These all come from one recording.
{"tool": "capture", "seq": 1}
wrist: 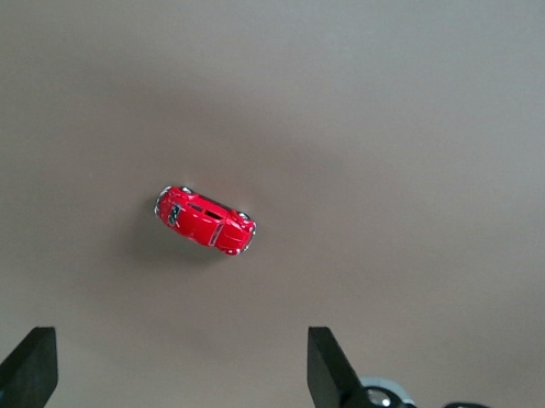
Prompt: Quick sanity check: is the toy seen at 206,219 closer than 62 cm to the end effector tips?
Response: yes

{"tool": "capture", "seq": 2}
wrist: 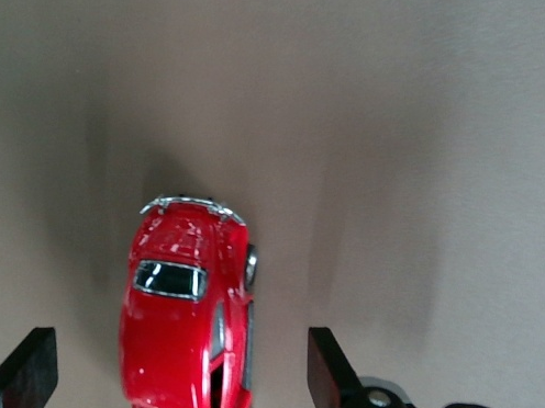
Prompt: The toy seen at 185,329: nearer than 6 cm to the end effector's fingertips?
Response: yes

